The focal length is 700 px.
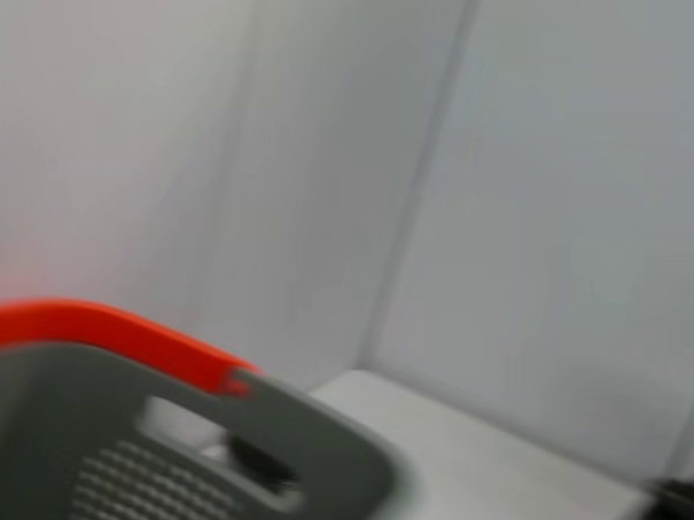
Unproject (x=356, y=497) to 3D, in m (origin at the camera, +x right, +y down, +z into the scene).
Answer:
(0.004, 0.115, 0.339)

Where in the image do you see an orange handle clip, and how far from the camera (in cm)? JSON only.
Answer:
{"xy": [111, 330], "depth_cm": 40.9}

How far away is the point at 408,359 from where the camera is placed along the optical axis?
90.2 cm

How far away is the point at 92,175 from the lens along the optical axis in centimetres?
42.7

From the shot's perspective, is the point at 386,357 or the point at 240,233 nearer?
the point at 240,233

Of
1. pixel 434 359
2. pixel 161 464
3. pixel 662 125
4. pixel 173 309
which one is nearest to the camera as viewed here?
pixel 161 464

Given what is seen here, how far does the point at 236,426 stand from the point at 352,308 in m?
0.467

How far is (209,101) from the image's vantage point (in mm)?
498

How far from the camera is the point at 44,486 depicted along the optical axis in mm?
422

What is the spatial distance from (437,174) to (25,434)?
576 mm

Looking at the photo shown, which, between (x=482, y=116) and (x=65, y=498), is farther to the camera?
(x=482, y=116)

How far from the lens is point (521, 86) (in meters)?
0.807

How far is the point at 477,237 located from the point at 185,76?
0.472m

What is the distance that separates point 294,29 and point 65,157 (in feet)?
0.751

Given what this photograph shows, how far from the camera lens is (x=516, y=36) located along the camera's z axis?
803 mm

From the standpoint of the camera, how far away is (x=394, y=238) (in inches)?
34.56

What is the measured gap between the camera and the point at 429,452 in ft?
2.430

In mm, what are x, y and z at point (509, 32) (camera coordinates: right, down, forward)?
(185, -259, 806)
